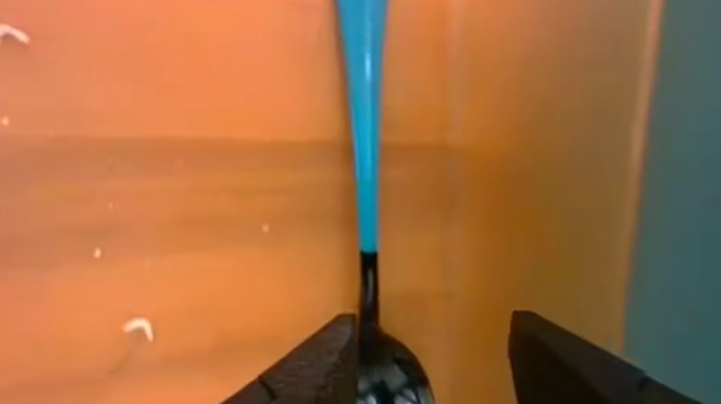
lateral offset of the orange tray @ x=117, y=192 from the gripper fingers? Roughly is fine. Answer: Left 8 centimetres
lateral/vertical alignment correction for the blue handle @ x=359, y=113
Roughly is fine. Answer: Left 2 centimetres, up 4 centimetres
